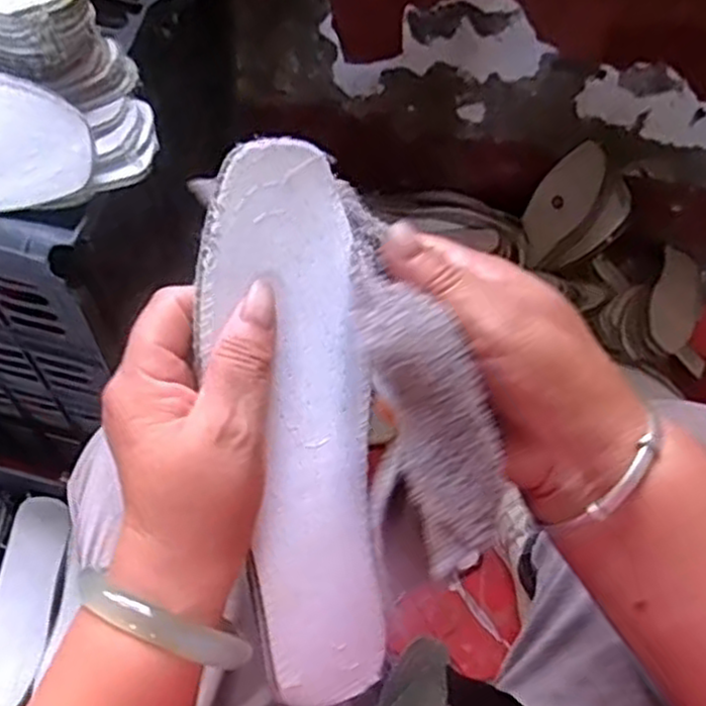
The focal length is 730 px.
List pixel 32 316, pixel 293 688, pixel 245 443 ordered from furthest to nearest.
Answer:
1. pixel 32 316
2. pixel 293 688
3. pixel 245 443

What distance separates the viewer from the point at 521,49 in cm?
85.4

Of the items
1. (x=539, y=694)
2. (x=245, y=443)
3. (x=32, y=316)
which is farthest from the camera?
(x=32, y=316)

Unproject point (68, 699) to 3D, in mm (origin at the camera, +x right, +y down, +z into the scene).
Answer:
(-104, 127, 242)

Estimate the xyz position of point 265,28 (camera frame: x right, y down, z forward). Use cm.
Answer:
(-9.9, -33.4, 86.1)

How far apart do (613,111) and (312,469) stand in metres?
0.75

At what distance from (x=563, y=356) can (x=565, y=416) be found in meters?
0.02

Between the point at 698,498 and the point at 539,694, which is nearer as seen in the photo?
the point at 698,498

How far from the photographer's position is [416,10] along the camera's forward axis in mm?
830

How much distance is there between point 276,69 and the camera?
0.90 m

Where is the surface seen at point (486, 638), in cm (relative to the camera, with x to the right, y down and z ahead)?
(15.2, 32.8, 80.6)

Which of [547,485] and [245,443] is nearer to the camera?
[245,443]

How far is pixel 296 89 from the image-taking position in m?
0.92

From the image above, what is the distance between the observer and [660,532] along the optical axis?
281mm

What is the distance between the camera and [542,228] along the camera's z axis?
101.9 centimetres

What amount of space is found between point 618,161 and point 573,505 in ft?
2.48

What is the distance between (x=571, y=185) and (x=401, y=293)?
75.9 cm

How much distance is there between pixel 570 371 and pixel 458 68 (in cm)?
66.9

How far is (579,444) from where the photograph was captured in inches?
11.29

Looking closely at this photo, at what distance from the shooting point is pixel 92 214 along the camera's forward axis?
47.2 cm

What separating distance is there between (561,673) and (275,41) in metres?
0.72

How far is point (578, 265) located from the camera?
3.352ft

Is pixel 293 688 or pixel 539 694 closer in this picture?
pixel 293 688
